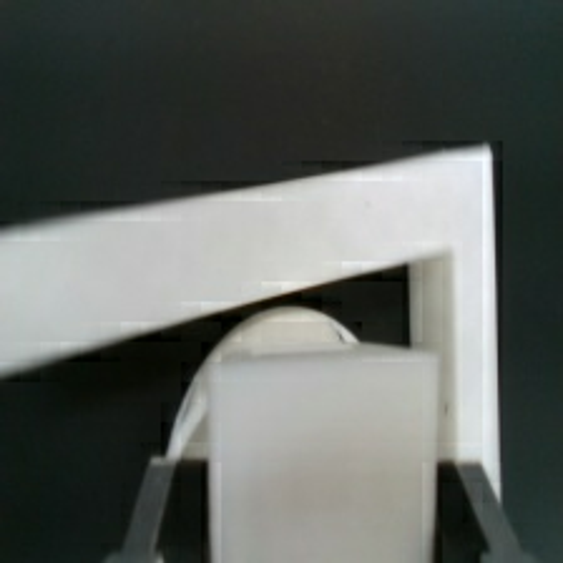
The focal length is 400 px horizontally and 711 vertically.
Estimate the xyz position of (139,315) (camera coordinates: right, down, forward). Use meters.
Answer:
(-0.044, 0.007, 0.120)

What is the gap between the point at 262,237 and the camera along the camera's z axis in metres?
0.13

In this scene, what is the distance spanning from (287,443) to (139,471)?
0.10 meters

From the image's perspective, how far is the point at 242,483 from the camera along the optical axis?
0.256ft

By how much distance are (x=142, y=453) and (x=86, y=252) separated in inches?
2.24

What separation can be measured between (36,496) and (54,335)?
51 mm

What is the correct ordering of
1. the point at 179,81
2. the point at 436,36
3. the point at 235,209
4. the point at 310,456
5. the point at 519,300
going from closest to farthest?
the point at 310,456 < the point at 235,209 < the point at 179,81 < the point at 436,36 < the point at 519,300

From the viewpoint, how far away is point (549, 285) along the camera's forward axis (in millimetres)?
204

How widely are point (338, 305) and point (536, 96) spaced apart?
117mm

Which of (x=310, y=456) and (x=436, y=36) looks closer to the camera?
(x=310, y=456)

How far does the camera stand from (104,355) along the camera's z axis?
146 millimetres

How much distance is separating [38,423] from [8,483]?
1.6cm

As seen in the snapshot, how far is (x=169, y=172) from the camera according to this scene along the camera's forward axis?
0.15 meters

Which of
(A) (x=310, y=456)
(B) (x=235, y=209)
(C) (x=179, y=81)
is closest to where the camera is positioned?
(A) (x=310, y=456)

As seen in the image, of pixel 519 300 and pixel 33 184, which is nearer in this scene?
pixel 33 184

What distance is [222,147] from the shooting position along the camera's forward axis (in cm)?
15.3

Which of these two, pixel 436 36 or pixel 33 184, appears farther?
pixel 436 36

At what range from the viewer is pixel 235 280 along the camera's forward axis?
12.7cm

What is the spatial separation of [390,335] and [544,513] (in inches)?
4.40

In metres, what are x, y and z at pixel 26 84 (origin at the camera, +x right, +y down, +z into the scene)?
(-0.087, -0.037, 0.134)

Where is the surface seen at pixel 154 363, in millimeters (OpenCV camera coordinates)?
(-50, 18, 152)

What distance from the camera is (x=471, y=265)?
0.504ft

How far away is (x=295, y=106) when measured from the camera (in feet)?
0.53
